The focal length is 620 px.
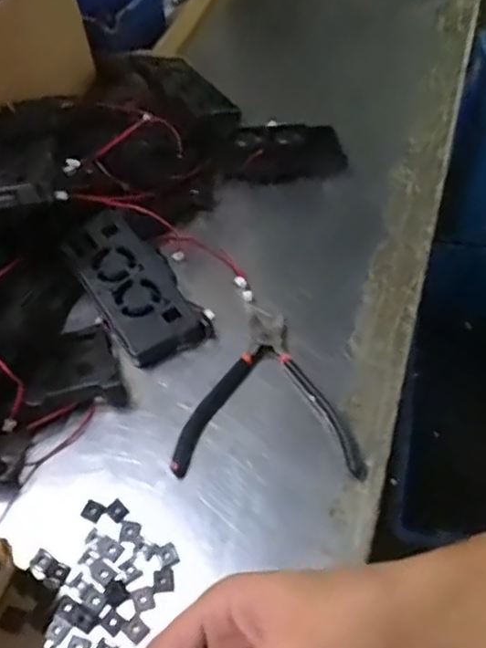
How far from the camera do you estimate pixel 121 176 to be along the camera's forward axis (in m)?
0.593

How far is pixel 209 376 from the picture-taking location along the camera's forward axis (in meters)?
0.468

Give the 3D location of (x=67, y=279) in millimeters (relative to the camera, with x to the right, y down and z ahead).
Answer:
(-149, -38, 525)

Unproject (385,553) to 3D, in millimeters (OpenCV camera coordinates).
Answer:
(200, 322, 871)

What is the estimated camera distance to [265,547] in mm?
392

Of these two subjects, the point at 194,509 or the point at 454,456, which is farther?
the point at 454,456

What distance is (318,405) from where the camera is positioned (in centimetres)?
44.6

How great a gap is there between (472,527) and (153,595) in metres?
1.032

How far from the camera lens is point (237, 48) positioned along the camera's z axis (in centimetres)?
112.4

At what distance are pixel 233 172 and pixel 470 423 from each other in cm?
76.9

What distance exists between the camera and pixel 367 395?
45.6cm

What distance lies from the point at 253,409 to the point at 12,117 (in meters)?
0.362

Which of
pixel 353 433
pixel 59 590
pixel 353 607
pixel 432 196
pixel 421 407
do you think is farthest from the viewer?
pixel 421 407

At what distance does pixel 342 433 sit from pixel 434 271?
2.931ft

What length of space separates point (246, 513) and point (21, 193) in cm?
28.6

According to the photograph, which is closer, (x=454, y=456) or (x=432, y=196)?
(x=432, y=196)

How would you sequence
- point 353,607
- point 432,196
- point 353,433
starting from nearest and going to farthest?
point 353,607
point 353,433
point 432,196

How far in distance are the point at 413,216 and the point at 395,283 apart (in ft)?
0.284

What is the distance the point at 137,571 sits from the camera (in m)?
0.388

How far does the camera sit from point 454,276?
48.85 inches

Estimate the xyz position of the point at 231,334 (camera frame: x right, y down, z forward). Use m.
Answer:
(-0.009, 0.008, 0.488)

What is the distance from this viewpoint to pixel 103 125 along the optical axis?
60.8 centimetres

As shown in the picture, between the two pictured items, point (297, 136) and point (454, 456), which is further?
point (454, 456)
